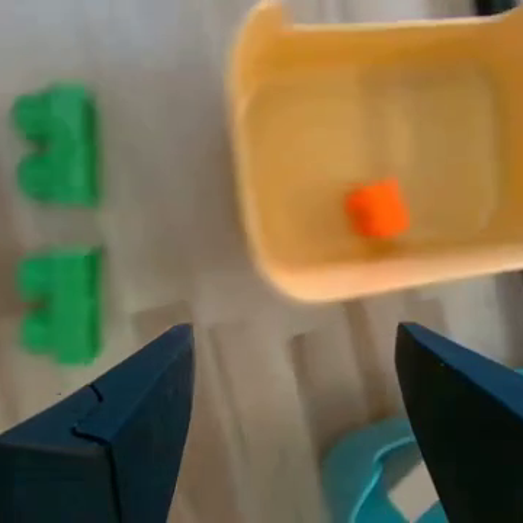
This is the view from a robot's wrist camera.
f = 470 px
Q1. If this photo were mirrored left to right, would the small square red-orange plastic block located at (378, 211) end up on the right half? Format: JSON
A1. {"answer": "no"}

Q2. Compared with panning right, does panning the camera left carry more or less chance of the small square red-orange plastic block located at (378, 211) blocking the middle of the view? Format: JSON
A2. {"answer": "less"}

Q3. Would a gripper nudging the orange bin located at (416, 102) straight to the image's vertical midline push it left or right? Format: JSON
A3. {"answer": "left"}

